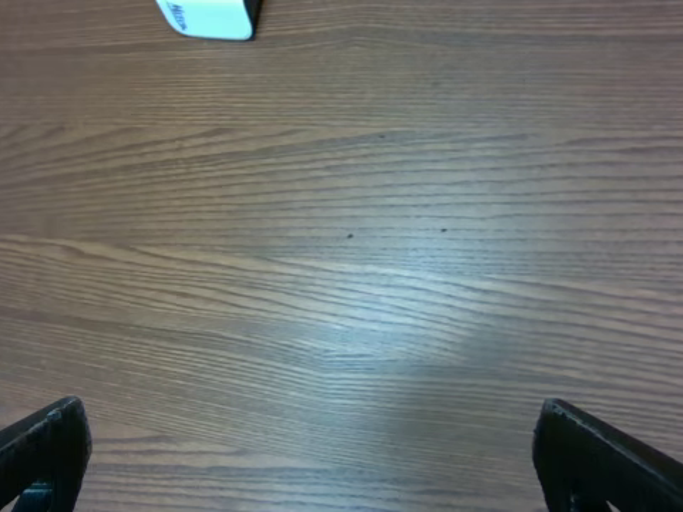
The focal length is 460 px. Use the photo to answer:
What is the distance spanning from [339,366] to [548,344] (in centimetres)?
16.2

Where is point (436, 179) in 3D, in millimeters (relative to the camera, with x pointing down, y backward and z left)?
(-64, -395, -79)

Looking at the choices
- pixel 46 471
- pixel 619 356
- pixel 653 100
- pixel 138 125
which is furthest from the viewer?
pixel 138 125

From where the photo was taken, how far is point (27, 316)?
432mm

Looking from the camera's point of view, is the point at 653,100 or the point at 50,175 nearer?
the point at 653,100

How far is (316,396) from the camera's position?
381 mm

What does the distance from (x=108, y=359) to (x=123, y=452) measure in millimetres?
84

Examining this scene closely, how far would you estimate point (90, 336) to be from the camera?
1.373ft

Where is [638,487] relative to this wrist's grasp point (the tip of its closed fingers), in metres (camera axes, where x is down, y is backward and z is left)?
(-0.001, 0.026, -0.050)

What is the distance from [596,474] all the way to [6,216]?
54.8 centimetres

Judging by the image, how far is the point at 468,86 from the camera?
0.405 metres

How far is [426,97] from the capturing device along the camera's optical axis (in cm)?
40.9

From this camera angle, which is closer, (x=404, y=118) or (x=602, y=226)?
(x=602, y=226)

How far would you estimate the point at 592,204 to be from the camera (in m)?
0.375

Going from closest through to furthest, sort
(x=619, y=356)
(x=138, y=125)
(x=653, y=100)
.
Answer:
1. (x=619, y=356)
2. (x=653, y=100)
3. (x=138, y=125)

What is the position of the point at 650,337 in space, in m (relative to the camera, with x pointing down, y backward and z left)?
(0.060, -0.354, -0.227)

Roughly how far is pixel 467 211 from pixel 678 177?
0.515ft

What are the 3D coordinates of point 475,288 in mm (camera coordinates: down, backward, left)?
(26, -377, -107)

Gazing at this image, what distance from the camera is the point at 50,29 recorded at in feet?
1.591

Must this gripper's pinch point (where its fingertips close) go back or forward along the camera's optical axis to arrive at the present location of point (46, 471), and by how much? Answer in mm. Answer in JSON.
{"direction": "back", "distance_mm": 18}

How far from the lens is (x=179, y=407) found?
15.57 inches

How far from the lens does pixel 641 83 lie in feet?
1.262

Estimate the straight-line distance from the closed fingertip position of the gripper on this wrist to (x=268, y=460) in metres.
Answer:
0.318

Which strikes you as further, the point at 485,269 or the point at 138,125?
the point at 138,125

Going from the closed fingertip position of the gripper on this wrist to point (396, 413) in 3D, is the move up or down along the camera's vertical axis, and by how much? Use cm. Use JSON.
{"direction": "down", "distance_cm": 9.0}

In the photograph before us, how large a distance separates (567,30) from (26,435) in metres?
0.463

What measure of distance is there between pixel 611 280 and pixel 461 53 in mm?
225
